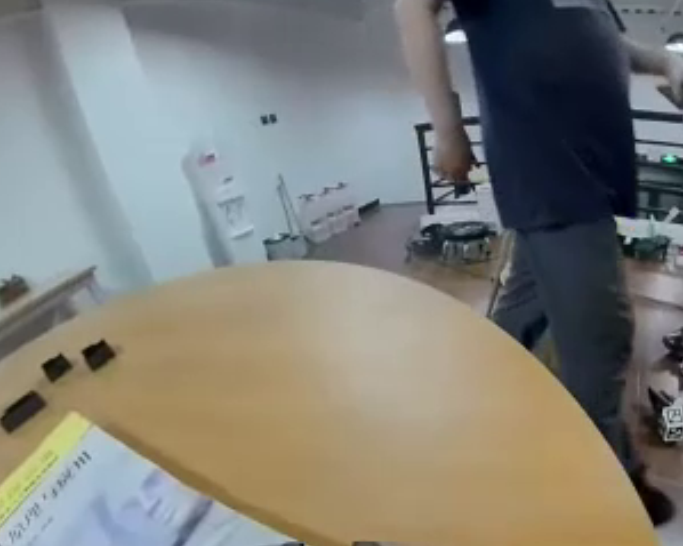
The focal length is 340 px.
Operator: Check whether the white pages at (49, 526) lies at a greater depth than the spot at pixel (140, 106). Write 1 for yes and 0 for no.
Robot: 0
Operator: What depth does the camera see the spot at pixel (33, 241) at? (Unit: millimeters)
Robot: 1897
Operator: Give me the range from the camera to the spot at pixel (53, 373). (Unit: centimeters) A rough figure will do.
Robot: 34
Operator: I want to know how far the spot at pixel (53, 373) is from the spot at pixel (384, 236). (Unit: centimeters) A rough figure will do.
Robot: 338
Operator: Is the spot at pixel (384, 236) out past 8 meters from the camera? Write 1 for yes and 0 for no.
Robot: 0
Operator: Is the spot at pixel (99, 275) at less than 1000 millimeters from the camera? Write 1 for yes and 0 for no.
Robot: 0
